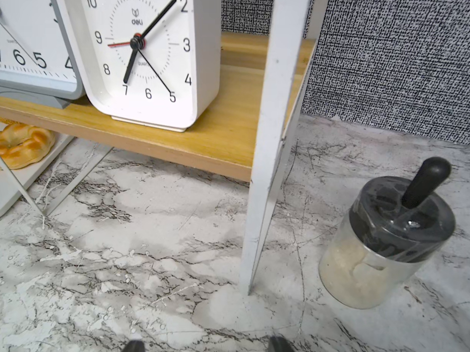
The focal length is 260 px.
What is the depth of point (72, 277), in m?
0.294
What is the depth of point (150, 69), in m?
0.163
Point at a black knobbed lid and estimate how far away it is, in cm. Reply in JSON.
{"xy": [384, 245], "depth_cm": 18.9}
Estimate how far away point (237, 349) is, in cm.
24.1
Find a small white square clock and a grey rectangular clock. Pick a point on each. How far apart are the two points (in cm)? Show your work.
Small white square clock: pixel (146, 55), depth ≈ 15.8 cm
Grey rectangular clock: pixel (7, 39), depth ≈ 19.5 cm
Difference in the image plane ≈ 12.0 cm
Depth difference = 19.5 - 15.8 = 3.7 cm
Straight-line distance = √(difference in the image plane² + depth difference²) = √(12.0² + 3.7²) = 12.6 cm
